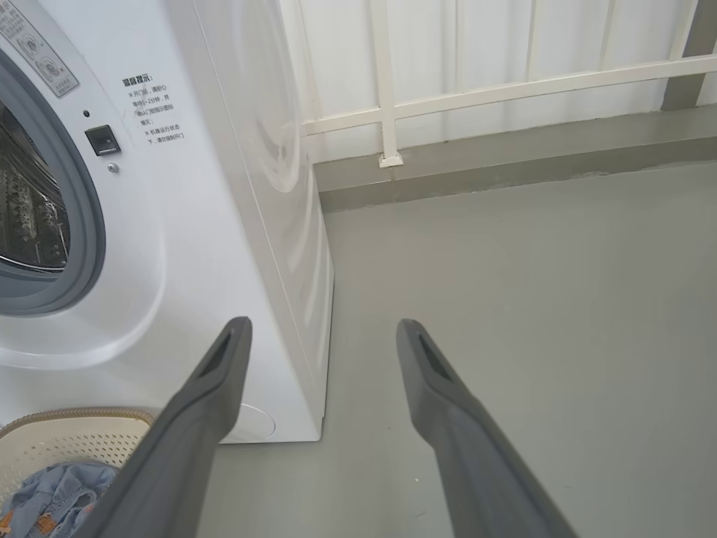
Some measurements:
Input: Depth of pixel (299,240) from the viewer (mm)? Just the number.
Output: 503
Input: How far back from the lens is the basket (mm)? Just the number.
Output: 477
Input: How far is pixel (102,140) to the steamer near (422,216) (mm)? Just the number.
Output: Steamer not found.
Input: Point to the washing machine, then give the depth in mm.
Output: (193,238), 304 millimeters
